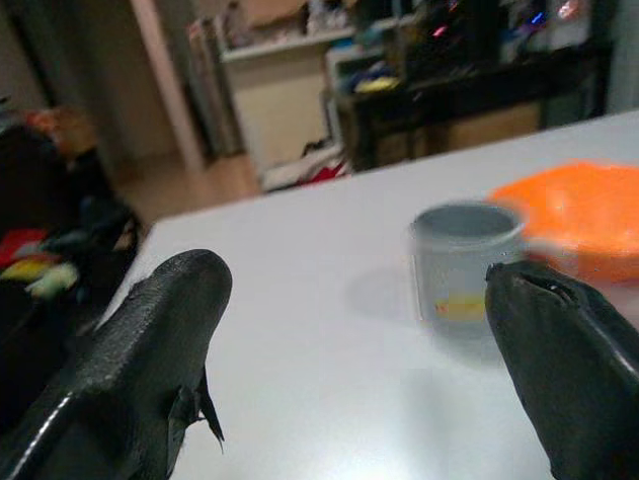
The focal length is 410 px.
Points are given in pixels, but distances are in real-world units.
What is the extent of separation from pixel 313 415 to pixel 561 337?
0.237 m

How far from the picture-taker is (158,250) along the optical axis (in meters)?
0.591

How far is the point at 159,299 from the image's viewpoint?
0.238 feet

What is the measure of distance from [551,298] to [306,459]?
221 mm

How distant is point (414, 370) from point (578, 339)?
245 millimetres

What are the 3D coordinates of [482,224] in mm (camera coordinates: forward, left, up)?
(315, -125, 12)

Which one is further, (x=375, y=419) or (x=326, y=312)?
(x=326, y=312)

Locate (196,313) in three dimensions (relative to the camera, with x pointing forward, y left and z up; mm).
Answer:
(81, 24, -14)

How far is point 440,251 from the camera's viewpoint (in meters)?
0.284

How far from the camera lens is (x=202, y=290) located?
84 millimetres

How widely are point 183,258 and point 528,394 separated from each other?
0.252 ft

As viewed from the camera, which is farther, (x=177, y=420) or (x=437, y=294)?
(x=437, y=294)

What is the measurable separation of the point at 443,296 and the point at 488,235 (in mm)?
61

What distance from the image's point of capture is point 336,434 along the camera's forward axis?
0.264 m

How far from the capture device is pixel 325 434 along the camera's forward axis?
0.265m

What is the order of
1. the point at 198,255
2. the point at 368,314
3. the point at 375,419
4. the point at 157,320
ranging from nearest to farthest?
the point at 157,320
the point at 198,255
the point at 375,419
the point at 368,314

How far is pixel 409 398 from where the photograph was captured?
27.8 centimetres

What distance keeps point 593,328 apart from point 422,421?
0.219 meters

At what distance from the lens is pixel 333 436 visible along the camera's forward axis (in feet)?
0.862

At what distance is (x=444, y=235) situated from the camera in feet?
1.076

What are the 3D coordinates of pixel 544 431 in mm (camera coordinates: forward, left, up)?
(79, -43, -37)

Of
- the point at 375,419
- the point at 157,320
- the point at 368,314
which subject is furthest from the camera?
the point at 368,314

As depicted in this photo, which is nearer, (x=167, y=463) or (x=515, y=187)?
(x=167, y=463)
